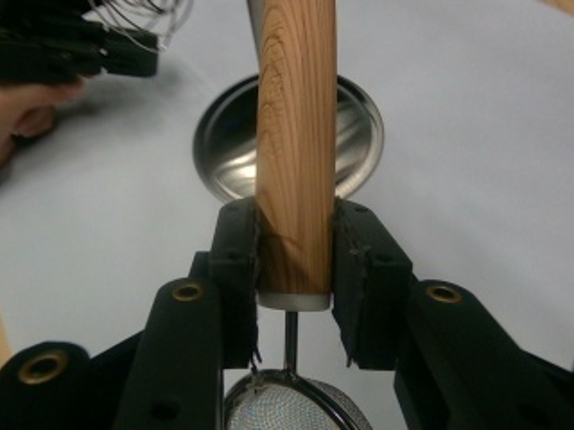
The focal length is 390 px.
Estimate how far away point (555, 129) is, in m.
0.271
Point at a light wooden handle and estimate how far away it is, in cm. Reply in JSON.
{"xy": [298, 42], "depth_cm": 10.5}
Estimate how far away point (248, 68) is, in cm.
35.2
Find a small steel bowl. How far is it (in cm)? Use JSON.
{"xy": [226, 129], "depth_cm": 31.6}
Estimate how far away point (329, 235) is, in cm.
10.1
